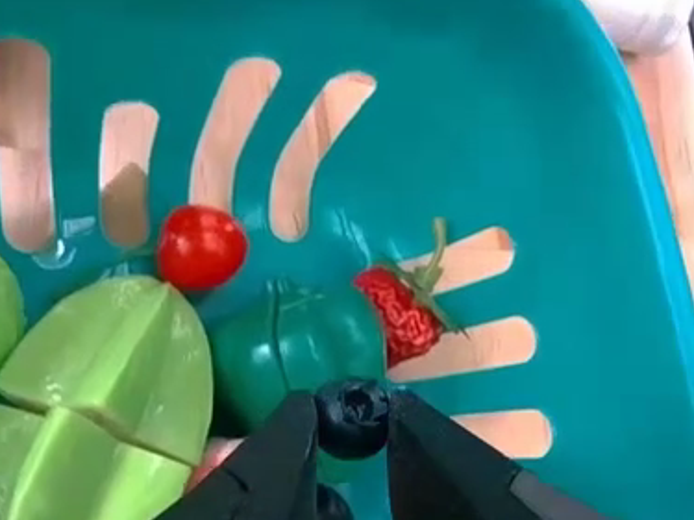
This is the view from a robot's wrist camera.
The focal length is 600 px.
**Question:** With equal real widths, which would appear wider in the image: the dark round berry or the strawberry near (398,313)?
**Answer:** the dark round berry

**Question:** If this image were a map with north pointing down, which of the strawberry near (398,313) or the dark round berry would lie further north?
**Answer:** the dark round berry

**Question:** Is the claim 'the strawberry near (398,313) is nearer the camera than the dark round berry' false?
**Answer:** yes

